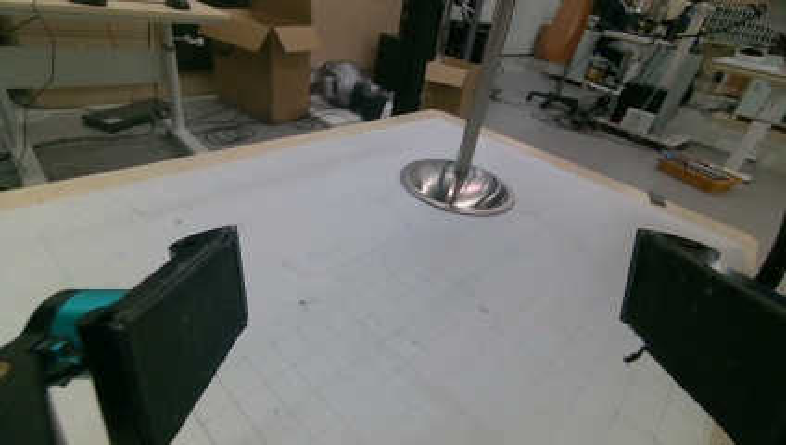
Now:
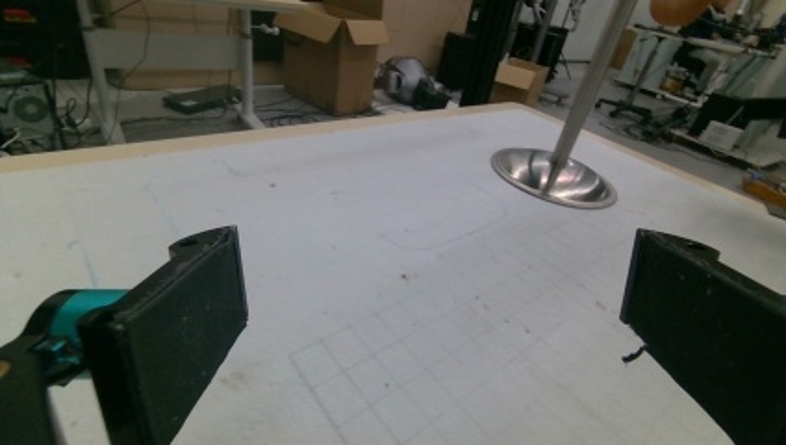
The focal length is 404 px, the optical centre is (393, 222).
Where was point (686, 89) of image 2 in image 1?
[608, 78]
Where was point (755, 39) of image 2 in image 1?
[663, 29]
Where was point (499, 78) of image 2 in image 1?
[433, 78]
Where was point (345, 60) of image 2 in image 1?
[277, 67]
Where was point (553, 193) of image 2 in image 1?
[457, 204]
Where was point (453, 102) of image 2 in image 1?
[390, 104]
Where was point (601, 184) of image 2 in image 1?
[502, 189]
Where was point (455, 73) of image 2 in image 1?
[391, 74]
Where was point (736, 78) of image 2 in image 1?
[647, 68]
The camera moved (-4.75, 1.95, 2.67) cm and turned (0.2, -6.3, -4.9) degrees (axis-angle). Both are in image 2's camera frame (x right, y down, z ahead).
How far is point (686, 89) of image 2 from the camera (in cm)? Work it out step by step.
Match in image 1: (608, 78)
Lens distortion: small
With the camera's turn undone = (608, 78) rotated by (-0.2, 6.3, 4.9) degrees = (681, 92)
Shift in x = 681 - 686 = -5 px, too small to triangulate
Depth: about 375.4 cm
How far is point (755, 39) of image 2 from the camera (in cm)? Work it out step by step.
Match in image 1: (663, 29)
Lens distortion: small
With the camera's turn undone = (663, 29) rotated by (-0.2, 6.3, 4.9) degrees = (750, 42)
Shift in x = 750 - 755 = -5 px, too small to triangulate
Depth: about 334.7 cm
